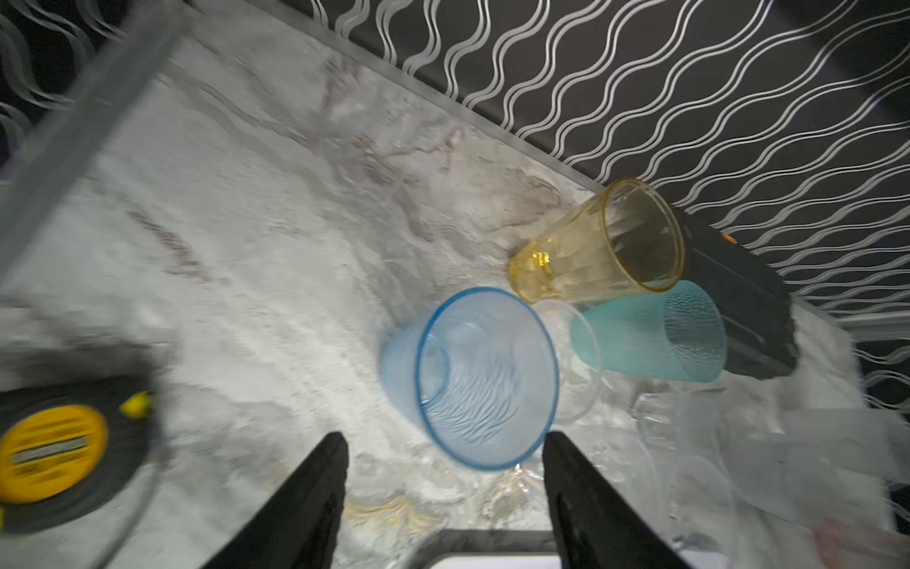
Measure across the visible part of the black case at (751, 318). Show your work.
Real size ≈ 19.5 cm
Edge pixels: (708, 225), (778, 376)
Size in the image = sqrt((778 - 708)^2 + (376 - 225)^2) = 166 px
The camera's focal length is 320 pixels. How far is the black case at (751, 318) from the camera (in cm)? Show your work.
Distance = focal length * real size / size in the image = 320 * 19.5 / 166 = 37.6 cm
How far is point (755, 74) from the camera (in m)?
0.312
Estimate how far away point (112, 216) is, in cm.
22.7
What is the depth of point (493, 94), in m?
0.390
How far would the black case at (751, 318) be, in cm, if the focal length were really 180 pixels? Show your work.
Distance = focal length * real size / size in the image = 180 * 19.5 / 166 = 21.1 cm
